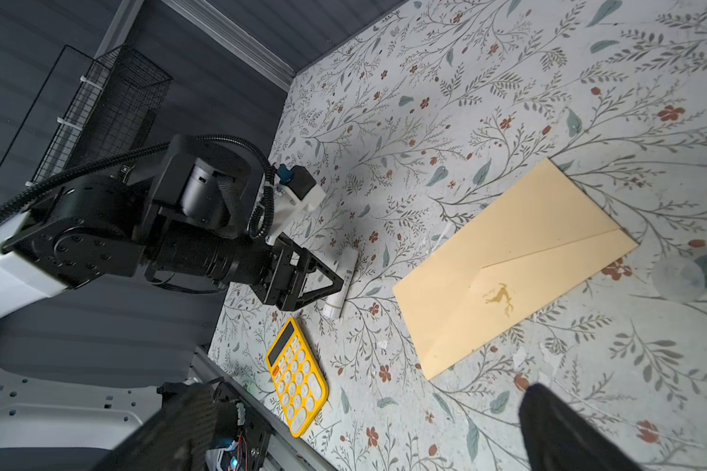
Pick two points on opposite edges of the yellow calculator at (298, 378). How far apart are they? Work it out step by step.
True size ≈ 14.2 cm
Edge pixels: (282, 327), (312, 422)
Size in the image = √((312 − 282)² + (422 − 327)²) = 100 px
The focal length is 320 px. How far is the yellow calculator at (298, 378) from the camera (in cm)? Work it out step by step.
Distance = focal length × true size / size in the image = 320 × 14.2 / 100 = 45.4 cm
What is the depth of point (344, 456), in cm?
37.1
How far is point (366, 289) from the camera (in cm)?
43.2
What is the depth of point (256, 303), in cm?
63.5
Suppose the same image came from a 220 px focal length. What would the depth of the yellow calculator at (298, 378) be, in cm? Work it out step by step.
Distance = focal length × true size / size in the image = 220 × 14.2 / 100 = 31.2 cm
